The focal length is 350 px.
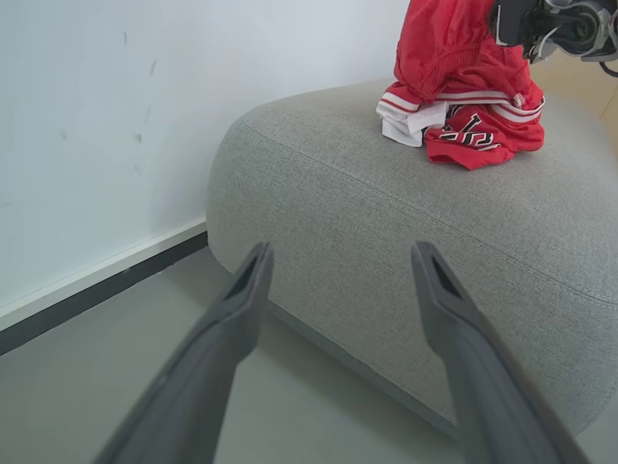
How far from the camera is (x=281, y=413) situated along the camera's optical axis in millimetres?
474

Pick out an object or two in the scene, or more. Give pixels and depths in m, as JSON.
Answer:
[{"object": "dark skirting", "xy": [27, 325], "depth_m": 0.488}, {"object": "grey seat", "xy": [453, 219], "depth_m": 0.338}]

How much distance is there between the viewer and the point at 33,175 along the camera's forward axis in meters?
0.422

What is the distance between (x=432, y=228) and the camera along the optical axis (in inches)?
13.42

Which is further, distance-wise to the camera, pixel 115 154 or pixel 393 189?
pixel 115 154

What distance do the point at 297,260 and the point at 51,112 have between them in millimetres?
327

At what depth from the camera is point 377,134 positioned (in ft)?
1.383

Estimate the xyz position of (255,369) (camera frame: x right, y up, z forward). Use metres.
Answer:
(-0.078, -0.207, 0.522)

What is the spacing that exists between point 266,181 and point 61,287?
33.1cm

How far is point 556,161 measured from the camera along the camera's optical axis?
440 mm

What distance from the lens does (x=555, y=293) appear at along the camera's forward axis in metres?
0.297

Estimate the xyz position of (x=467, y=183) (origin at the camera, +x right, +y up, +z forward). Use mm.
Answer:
(173, 52, 361)

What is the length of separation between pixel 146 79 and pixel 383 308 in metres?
0.426

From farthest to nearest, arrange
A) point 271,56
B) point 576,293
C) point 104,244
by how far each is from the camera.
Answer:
point 271,56
point 104,244
point 576,293

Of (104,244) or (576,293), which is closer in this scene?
(576,293)

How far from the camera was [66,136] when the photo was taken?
1.421 ft

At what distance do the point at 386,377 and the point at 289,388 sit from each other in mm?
163

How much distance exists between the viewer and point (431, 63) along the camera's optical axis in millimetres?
361
